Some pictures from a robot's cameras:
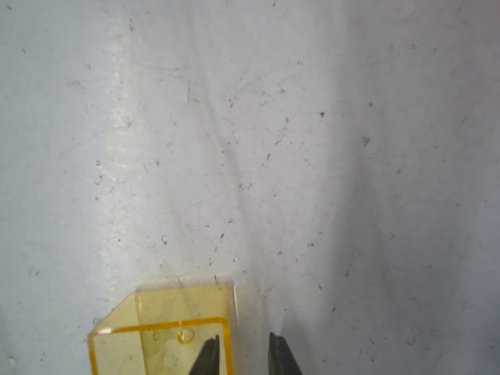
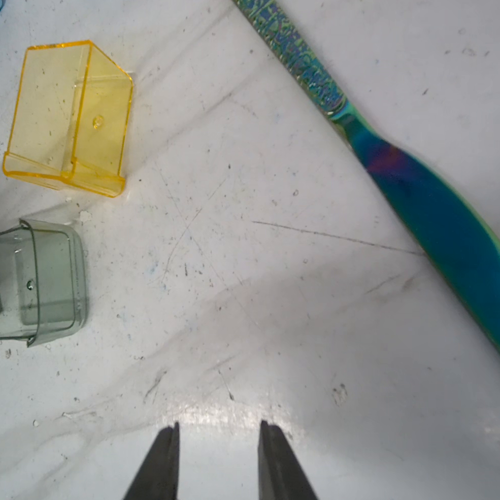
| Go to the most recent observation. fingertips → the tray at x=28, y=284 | 128 mm |
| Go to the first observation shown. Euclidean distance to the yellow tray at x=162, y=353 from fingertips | 36 mm |
